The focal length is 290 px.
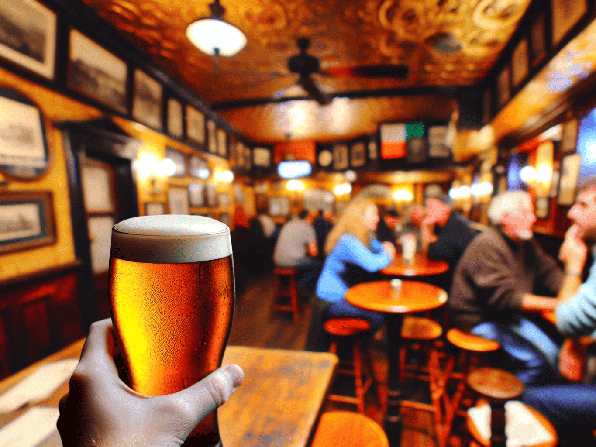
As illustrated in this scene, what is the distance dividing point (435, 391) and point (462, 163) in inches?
262

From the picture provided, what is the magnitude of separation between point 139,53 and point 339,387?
15.2 feet

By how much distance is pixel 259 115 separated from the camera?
20.9 ft

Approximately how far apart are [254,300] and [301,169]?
4665 mm

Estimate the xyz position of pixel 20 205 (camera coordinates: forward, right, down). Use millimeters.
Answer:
(2623, -2297, -147)

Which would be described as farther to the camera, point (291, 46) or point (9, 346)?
point (291, 46)

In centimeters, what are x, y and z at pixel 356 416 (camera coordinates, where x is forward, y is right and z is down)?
(130, 28, 90)

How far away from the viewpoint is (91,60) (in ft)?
10.8

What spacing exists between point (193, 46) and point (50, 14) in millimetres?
1313

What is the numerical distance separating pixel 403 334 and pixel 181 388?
87.5 inches

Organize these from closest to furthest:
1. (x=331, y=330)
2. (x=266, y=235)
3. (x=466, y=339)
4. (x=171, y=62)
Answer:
1. (x=466, y=339)
2. (x=331, y=330)
3. (x=171, y=62)
4. (x=266, y=235)

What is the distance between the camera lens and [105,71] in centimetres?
348

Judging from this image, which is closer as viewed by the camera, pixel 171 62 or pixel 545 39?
pixel 545 39

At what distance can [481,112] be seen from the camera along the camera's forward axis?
14.7 feet

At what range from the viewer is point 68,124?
9.99ft

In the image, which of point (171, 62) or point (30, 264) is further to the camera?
point (171, 62)

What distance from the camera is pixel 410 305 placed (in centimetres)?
196

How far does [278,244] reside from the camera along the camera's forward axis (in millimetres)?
4934

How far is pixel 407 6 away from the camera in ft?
8.94

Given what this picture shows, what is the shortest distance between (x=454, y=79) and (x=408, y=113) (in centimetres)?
179

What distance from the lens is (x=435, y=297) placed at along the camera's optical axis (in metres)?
2.15

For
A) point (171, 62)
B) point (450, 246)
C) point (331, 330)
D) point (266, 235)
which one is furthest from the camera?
point (266, 235)

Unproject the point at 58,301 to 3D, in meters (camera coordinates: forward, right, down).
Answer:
(2.96, -2.26, 0.75)
